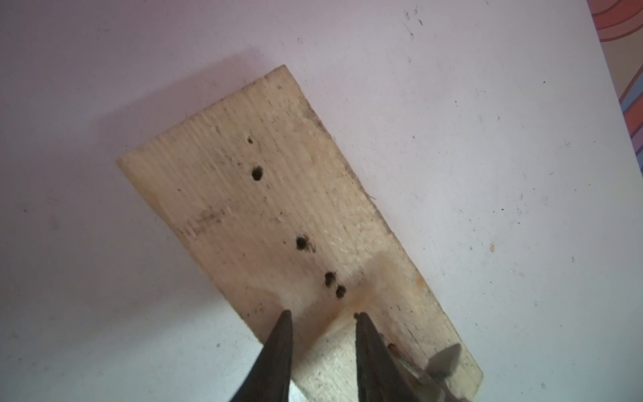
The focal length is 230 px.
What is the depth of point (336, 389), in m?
0.10
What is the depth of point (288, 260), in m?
0.10
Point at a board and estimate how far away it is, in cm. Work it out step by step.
Pixel: (243, 195)
Edge pixels: (239, 315), (385, 221)
Size in the image = sqrt((385 - 239)^2 + (315 - 221)^2) = 174 px
Physical size: about 8.1 cm
Distance = focal length * physical size / size in the image = 230 * 8.1 / 174 = 10.7 cm
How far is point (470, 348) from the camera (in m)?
0.18
